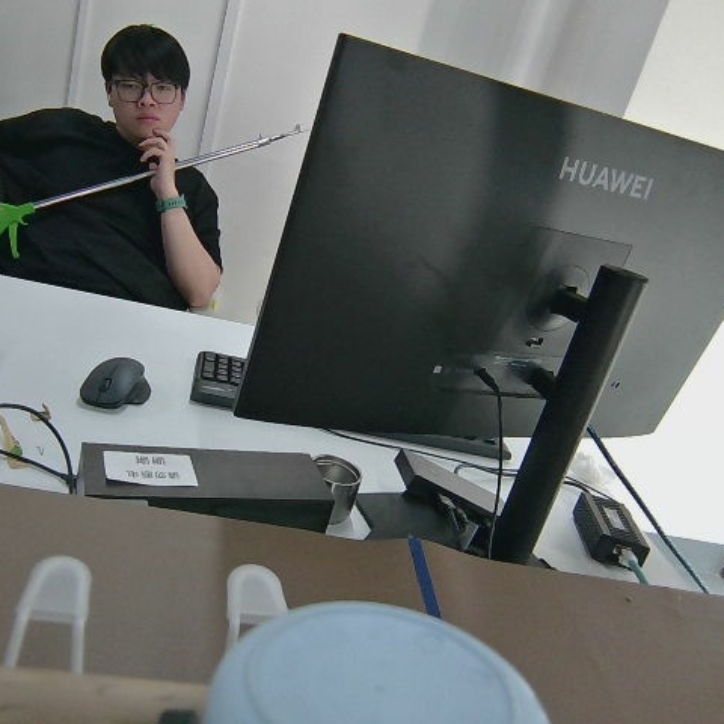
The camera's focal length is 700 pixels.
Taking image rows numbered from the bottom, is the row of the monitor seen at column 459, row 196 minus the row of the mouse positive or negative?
Positive
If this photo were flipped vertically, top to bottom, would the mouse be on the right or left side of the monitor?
Left
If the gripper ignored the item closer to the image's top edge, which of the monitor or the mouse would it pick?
The mouse
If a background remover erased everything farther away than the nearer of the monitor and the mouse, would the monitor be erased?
No
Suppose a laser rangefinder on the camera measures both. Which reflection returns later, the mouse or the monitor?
The mouse
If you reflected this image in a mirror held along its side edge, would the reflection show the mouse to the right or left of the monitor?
Right
